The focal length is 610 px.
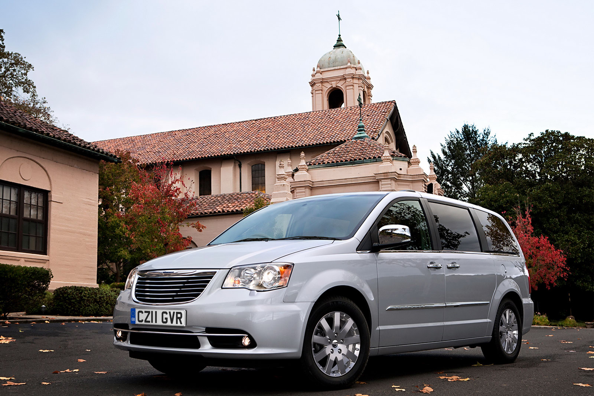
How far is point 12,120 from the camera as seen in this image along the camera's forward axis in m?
17.8

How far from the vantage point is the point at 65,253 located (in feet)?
66.2

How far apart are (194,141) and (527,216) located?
71.8 ft

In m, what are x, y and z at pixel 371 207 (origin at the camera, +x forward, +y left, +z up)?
(6.16, -0.75, -0.10)

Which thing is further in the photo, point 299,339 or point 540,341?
point 540,341

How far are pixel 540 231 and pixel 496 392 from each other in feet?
120

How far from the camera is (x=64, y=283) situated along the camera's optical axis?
1978 cm

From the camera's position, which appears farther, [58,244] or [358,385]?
[58,244]

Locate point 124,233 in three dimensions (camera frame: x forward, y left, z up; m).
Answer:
(28.45, 8.06, -1.67)

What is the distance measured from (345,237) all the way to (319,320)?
93cm

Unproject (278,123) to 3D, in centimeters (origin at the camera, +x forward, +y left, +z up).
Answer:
(4091, 123, 502)

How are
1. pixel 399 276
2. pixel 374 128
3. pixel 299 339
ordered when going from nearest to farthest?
pixel 299 339, pixel 399 276, pixel 374 128

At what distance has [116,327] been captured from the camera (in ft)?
18.4

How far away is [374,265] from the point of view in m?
5.72

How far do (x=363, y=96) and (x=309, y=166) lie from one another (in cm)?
2373

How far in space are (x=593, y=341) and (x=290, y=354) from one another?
9.87 meters

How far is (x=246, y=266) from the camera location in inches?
198

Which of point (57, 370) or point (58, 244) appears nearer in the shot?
point (57, 370)

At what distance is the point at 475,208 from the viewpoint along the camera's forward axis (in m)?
7.76

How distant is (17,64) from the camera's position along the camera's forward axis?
135 feet

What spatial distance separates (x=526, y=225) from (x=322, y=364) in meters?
30.5

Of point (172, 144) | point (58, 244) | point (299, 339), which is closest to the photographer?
point (299, 339)

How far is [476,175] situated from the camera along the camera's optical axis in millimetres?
57844
